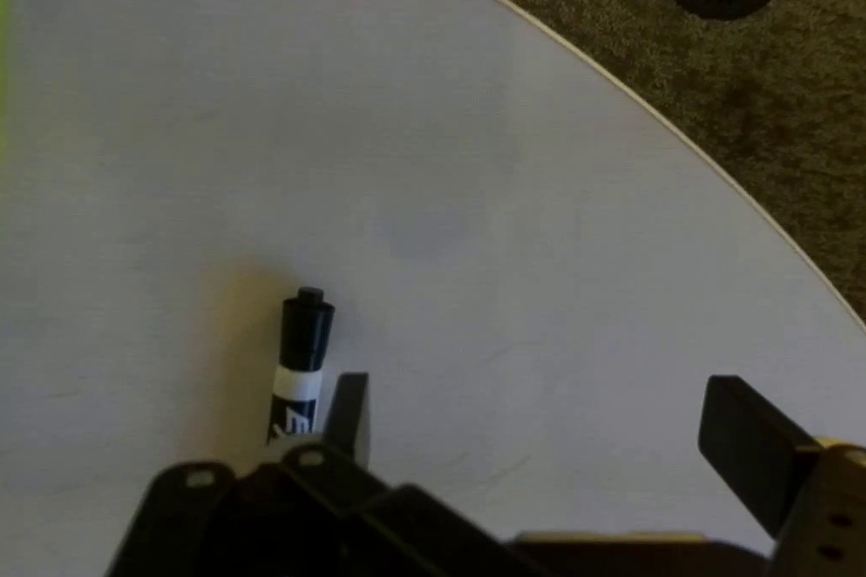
Let's figure out how wide the black cap at pixel (x=306, y=310) is. Tell me briefly.
Answer:
About 1.7 cm, judging by the image.
How long is the black cap at pixel (x=306, y=310) in actual size? Tell me briefly.
Answer:
Somewhere around 3.0 cm.
please estimate depth for the black cap at pixel (x=306, y=310)
Tell me briefly.
Answer:
21.8 cm, roughly.
